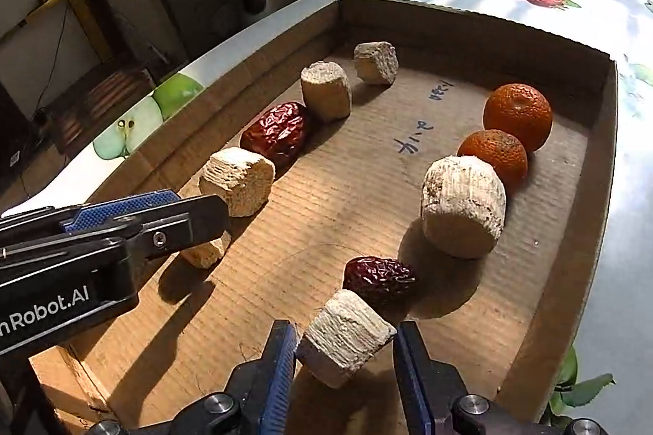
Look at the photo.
narrower than 1.2 cm, the small beige block at x=340, y=347?
No

Now find how far the red date at x=279, y=131 is from the large beige block at x=462, y=207. Use centimeters. Round it. Answer in a sentence.
The direct distance between the large beige block at x=462, y=207 and the red date at x=279, y=131 works out to 10 cm.

Determine the distance from the small beige block at x=340, y=347 to the smaller date at x=378, y=278. Use centimeters. Round it. Answer in a sentence.
Taking depth into account, the small beige block at x=340, y=347 and the smaller date at x=378, y=278 are 3 cm apart.

Report the depth value at the large beige block at x=462, y=207. Use centimeters. Round it. Answer in a sentence.
The large beige block at x=462, y=207 has a depth from the camera of 13 cm.

Please compare the smaller date at x=378, y=278 and the small beige block at x=340, y=347 and say which is nearer to the camera. Answer in a sentence.
Of the smaller date at x=378, y=278 and the small beige block at x=340, y=347, the shallower in depth is the small beige block.

